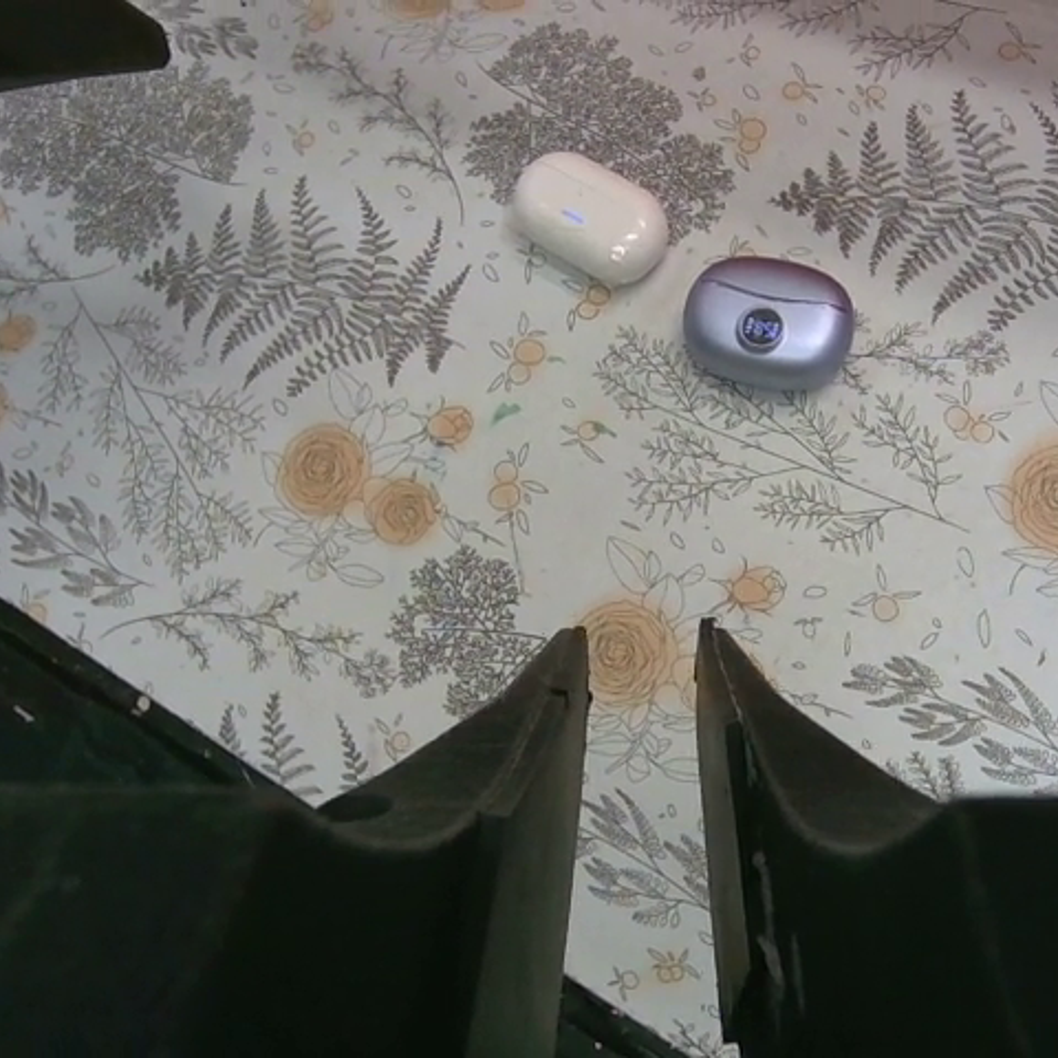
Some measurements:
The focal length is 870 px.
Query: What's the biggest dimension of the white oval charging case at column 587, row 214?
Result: 6.5 cm
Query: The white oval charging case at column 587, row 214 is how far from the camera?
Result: 33.5 cm
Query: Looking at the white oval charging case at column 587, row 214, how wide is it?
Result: 3.8 cm
